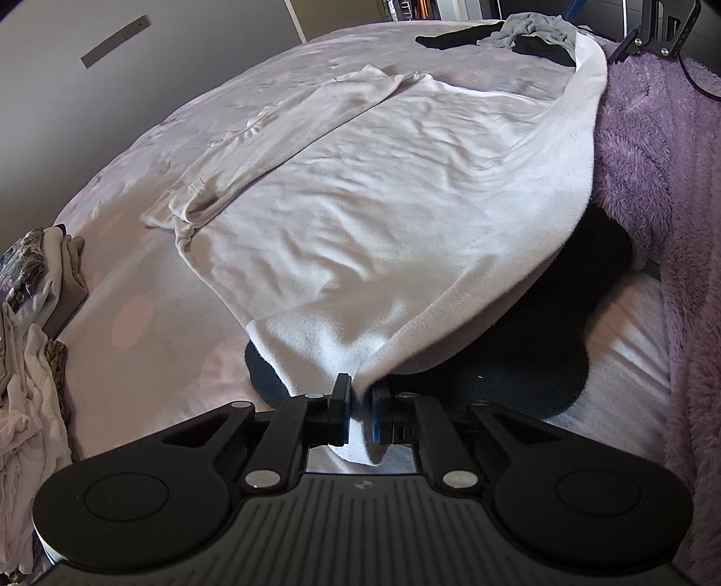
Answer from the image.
| nearer to lens (the white long-sleeved shirt near 387,189 / the black garment near 517,352) | black garment |
| the point at 430,353 distance to camera (cm) | 14.0 |
| lens-to-point at 379,429 distance (cm) | 10.4 |
